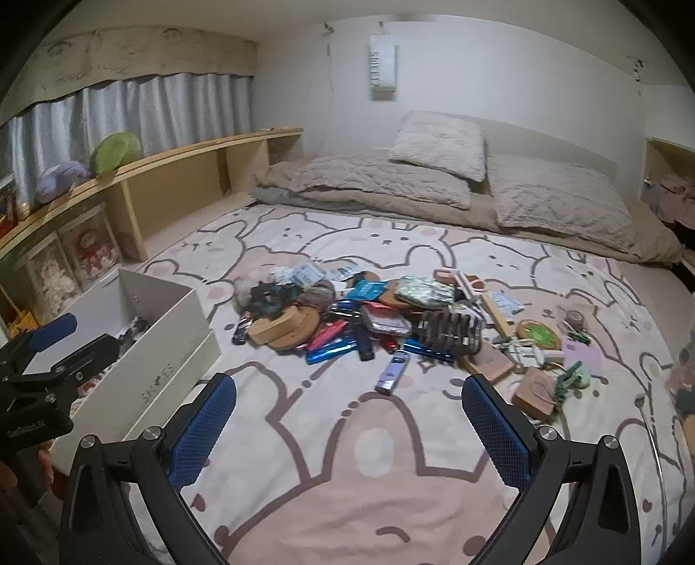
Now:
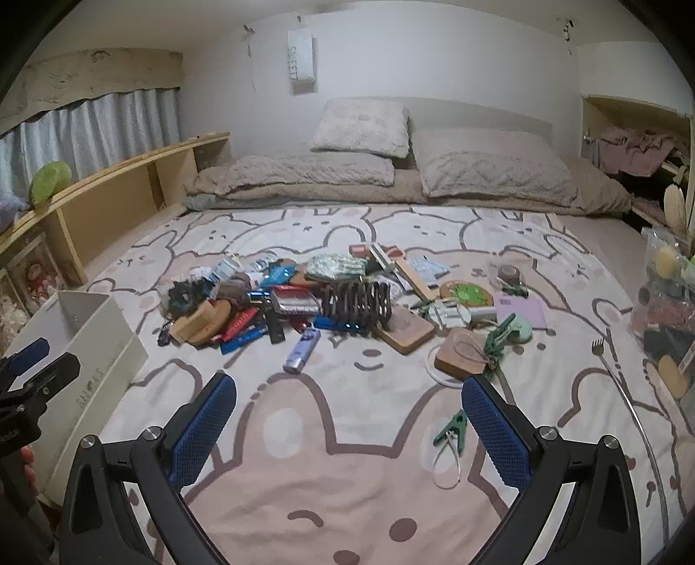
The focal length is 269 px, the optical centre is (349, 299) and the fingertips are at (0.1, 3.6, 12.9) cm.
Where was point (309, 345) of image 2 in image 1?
[401, 368]
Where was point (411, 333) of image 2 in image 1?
[494, 368]
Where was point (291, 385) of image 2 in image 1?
[383, 405]
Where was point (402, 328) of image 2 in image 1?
[487, 362]
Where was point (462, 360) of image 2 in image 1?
[536, 399]
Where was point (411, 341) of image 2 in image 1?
[494, 376]
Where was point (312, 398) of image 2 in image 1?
[403, 420]
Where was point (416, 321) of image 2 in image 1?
[498, 357]
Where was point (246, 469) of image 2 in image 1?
[336, 485]
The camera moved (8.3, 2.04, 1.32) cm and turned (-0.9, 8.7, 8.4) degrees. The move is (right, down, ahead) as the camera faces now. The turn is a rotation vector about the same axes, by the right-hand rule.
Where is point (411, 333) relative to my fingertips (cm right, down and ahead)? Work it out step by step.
Match in image 1: (494, 368)
Lens distortion: too large to triangulate
Depth by eye ~ 35.1 cm
Right of the camera = (x - centre x) * depth / focal length = (411 - 349) * 35.1 / 269 = 8.1 cm
Down from the camera = (y - centre y) * depth / focal length = (333 - 299) * 35.1 / 269 = 4.4 cm
Offset = (right, down, depth) - fingertips = (8.1, 4.4, 35.1) - (0.1, 3.6, 12.9) = (8.0, 0.8, 22.2) cm
Would the fingertips close on that exact spot? no
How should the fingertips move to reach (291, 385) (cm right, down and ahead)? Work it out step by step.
Match in image 1: (383, 405)
Lens distortion: too large to triangulate
Depth by eye ~ 31.1 cm
Right of the camera ~ -7.1 cm
Down from the camera ~ 10.5 cm
Offset = (right, down, depth) - fingertips = (-7.1, 10.5, 31.1) - (0.1, 3.6, 12.9) = (-7.2, 6.9, 18.2) cm
Would the fingertips close on that exact spot? no
